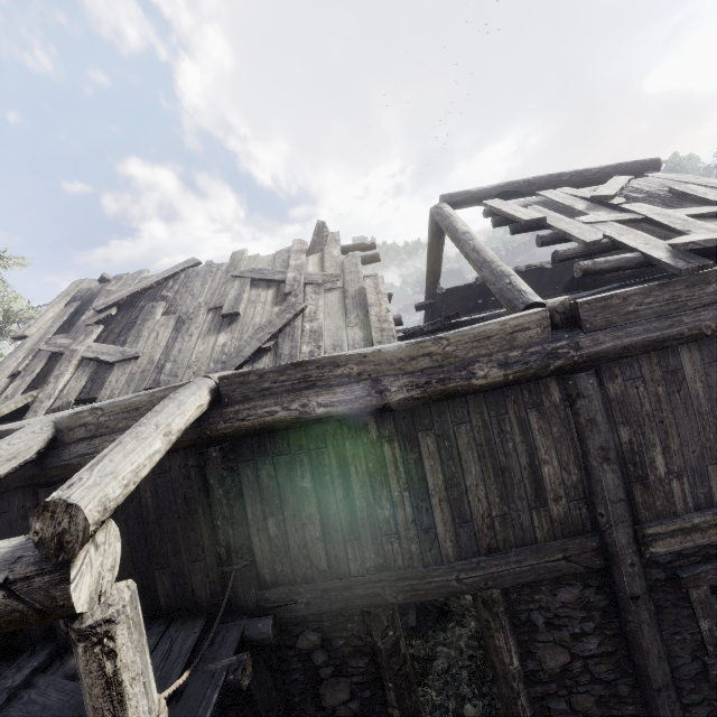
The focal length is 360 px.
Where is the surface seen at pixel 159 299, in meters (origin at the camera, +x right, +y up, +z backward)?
(-4.35, 1.29, -7.85)

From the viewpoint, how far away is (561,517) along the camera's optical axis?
4.54 metres

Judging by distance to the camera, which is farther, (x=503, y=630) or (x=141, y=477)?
(x=503, y=630)

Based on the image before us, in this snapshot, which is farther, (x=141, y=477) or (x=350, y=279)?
(x=350, y=279)

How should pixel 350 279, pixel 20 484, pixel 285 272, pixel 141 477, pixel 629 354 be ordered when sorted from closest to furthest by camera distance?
pixel 141 477 < pixel 629 354 < pixel 20 484 < pixel 350 279 < pixel 285 272

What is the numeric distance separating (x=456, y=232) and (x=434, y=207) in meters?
1.83

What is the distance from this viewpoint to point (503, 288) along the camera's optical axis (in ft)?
18.1

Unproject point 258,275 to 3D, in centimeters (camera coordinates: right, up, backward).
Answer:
(-217, 181, -777)

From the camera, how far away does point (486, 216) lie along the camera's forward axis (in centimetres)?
811

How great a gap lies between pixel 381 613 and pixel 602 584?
2.81 metres

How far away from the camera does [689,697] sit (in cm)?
451

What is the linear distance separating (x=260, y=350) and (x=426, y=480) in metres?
3.35

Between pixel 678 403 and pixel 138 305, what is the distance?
31.3ft

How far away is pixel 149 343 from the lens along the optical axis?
21.8ft

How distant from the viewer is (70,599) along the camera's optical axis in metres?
2.43

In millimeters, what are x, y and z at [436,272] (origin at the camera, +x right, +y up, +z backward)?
(2367, 2605, -10898)

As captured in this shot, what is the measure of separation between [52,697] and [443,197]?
35.5ft

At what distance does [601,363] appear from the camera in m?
4.49

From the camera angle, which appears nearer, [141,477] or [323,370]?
[141,477]

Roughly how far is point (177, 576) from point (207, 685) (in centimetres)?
139

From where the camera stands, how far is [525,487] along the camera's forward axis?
15.0ft

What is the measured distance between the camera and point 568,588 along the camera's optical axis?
454 cm

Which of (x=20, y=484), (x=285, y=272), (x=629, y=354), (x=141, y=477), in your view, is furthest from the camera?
(x=285, y=272)
